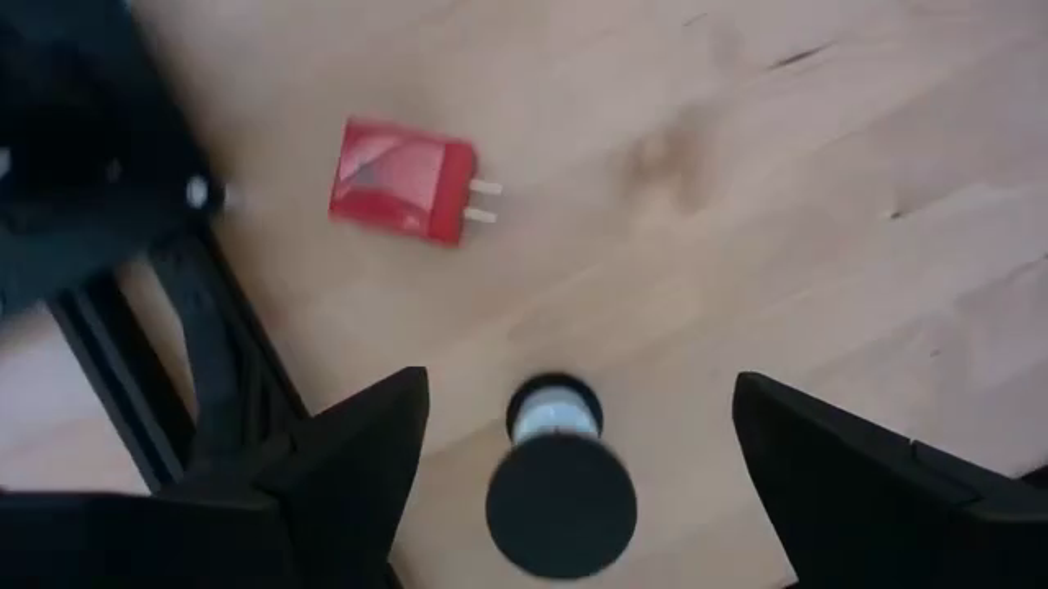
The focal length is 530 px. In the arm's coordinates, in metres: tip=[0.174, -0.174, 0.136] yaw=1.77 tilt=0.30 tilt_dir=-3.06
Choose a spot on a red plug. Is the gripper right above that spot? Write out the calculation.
Red plug: pixel (405, 182)
Where the gripper would land: (540, 322)
Offset right in the image ≈ -0.059 m
Offset up in the image ≈ 0.065 m
Image right, in the arm's axes = (cos(yaw), sin(yaw)) = (cos(1.77), sin(1.77)) = (-0.198, 0.980)
Image up, in the arm's axes = (-sin(yaw), cos(yaw)) = (-0.980, -0.198)
Move = offset right · image right + offset up · image up = -0.059 · (-0.198, 0.980) + 0.065 · (-0.980, -0.198) = (-0.052, -0.071) m
Target = tip + move = (0.174, -0.174) + (-0.052, -0.071) = (0.122, -0.245) m
Length of the move = √((-0.052)² + (-0.071)²) = 0.088 m
Lined up (within 0.02 m)? 0.088 ≥ 0.02, so no
